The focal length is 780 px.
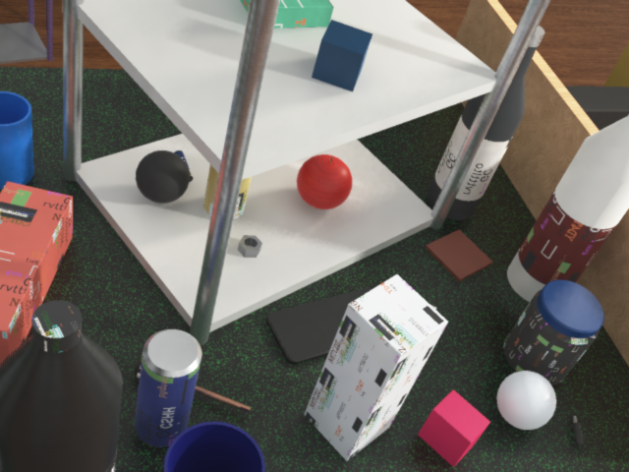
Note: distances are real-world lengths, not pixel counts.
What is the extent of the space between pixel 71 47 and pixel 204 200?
0.244 metres

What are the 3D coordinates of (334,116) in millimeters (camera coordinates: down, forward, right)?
(-124, 811, 21)

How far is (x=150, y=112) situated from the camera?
1.151 meters

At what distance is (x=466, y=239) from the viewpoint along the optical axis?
1105 millimetres

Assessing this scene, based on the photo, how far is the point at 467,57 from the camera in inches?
37.67

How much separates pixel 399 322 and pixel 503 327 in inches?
13.44

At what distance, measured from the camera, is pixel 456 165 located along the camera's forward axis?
103.5cm

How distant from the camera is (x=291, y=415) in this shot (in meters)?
0.852

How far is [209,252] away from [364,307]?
16.9 cm

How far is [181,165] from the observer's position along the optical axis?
0.975 metres

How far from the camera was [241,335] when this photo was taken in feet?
2.987

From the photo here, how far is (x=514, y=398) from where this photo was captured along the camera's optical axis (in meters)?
0.868

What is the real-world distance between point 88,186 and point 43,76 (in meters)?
0.254

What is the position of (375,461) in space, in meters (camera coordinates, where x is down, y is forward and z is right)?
(0.242, 0.835, 0.066)

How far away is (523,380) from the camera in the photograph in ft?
2.872

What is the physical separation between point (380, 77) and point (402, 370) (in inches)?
13.44

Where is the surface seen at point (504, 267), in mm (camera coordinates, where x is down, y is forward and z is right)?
(45, 1090, 268)
